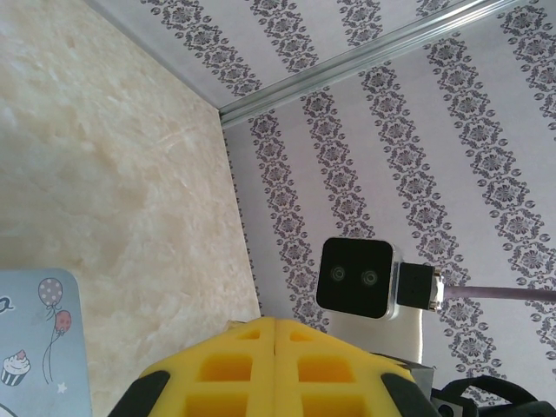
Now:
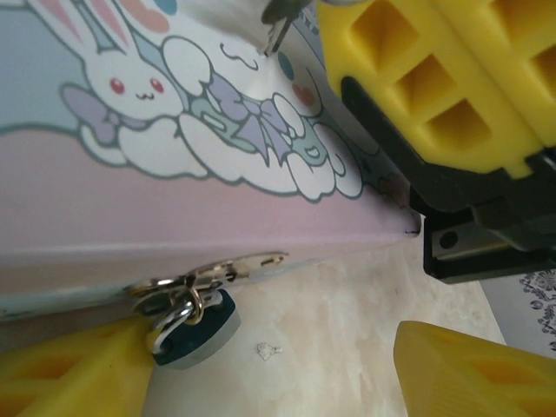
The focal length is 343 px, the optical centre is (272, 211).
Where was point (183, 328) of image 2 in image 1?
out of view
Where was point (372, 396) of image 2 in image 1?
out of view
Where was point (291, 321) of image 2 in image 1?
out of view
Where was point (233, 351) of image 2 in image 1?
out of view
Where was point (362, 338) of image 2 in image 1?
out of view
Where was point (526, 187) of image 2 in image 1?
out of view
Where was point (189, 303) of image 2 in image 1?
out of view
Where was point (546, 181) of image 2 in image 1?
out of view
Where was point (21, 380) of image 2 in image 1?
on the gripper
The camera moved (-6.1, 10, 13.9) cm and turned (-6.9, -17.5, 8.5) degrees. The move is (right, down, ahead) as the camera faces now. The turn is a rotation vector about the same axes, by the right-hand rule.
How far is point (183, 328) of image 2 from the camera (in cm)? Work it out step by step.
Match in image 1: out of view, so can't triangulate
Depth by eye ≈ 8.9 cm
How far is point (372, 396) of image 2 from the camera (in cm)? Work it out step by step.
Match in image 1: out of view, so can't triangulate
Depth by eye ≈ 18.9 cm
